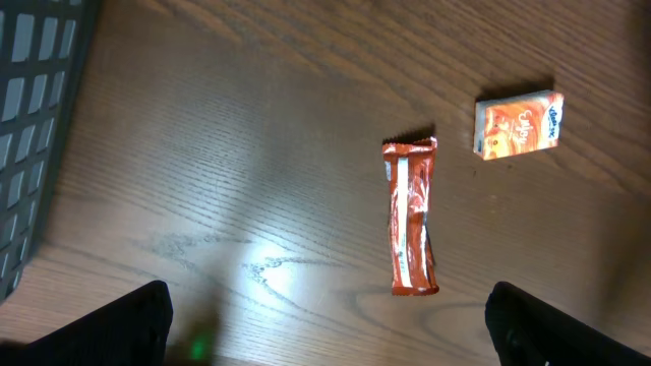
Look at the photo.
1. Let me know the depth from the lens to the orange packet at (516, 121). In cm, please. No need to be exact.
I'd estimate 30 cm.
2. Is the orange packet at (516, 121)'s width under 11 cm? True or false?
True
